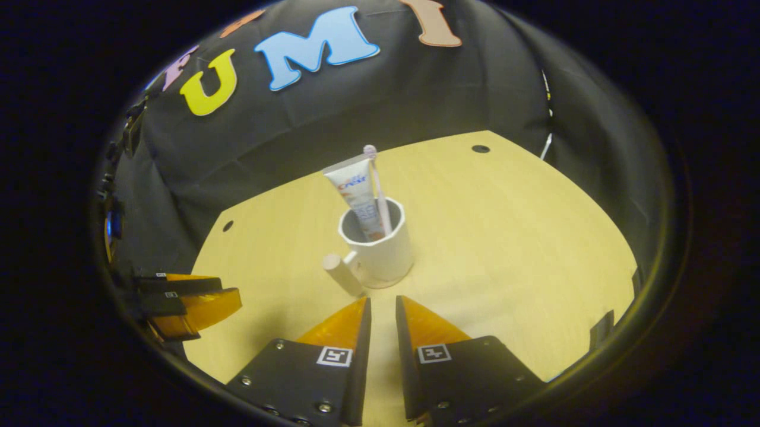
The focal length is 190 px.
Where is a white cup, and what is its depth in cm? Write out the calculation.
Pixel: (378, 260)
Edge pixels: (352, 249), (409, 238)
Span in the image = sqrt((409 - 352)^2 + (249 - 238)^2) = 58 px
Real span: about 6.7 cm
Depth = focal length * real span / span in the image = 190 * 6.7 / 58 = 21.9 cm
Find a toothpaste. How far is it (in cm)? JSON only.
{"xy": [347, 174], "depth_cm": 16.4}
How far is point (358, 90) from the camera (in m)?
0.406
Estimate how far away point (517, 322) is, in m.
0.169
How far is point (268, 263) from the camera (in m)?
0.365
